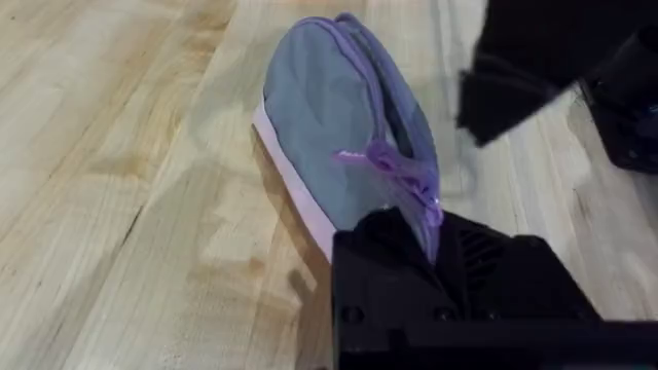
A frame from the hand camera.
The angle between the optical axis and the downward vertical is 35 deg.
